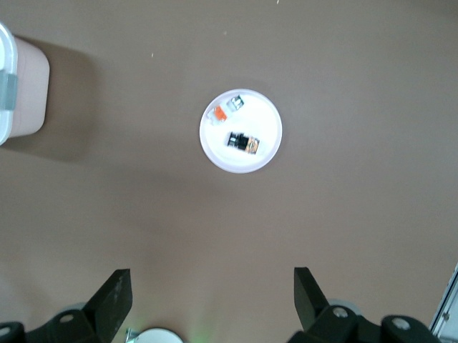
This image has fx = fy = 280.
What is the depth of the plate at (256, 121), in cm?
61.9
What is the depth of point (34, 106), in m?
0.575
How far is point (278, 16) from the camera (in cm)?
58.9
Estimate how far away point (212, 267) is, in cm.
69.8
